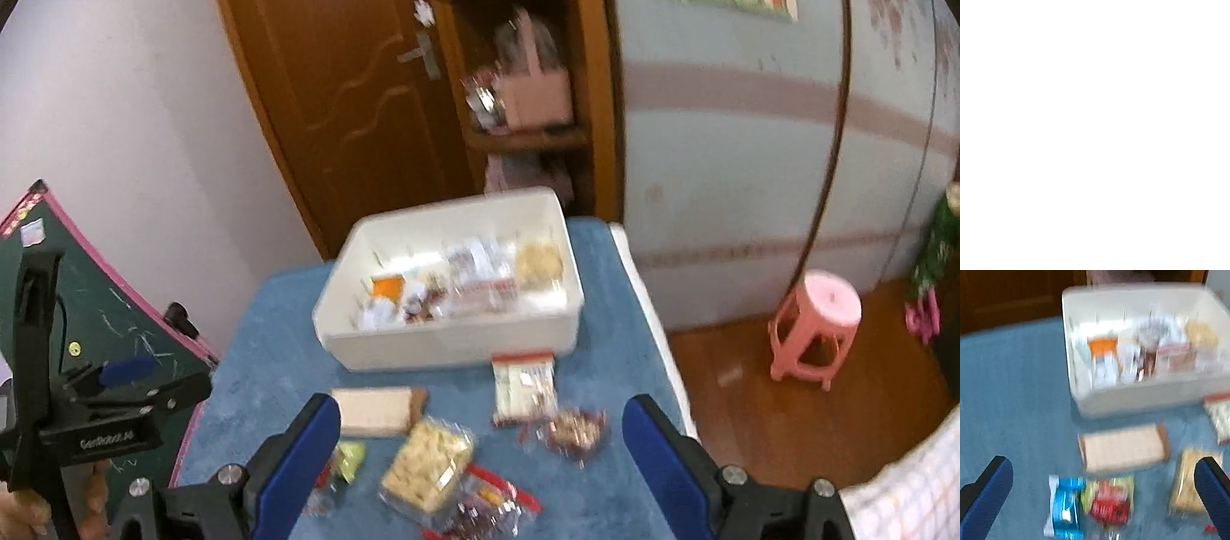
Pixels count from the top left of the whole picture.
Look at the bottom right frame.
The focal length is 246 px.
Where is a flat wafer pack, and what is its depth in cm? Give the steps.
Location: (1125, 447)
Opposite edges: (1082, 456), (1168, 444)
Span in pixels = sqrt((1168 - 1082)**2 + (456 - 444)**2) = 87 px
Physical span ~ 12.4 cm
Depth = focal length * physical span / span in pixels = 246 * 12.4 / 87 = 35.1 cm
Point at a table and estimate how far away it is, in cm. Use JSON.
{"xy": [1006, 409], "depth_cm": 38.6}
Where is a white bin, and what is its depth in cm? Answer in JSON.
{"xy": [1165, 393], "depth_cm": 34.7}
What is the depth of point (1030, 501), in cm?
29.8
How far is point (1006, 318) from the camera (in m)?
1.467
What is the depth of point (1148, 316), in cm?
51.2
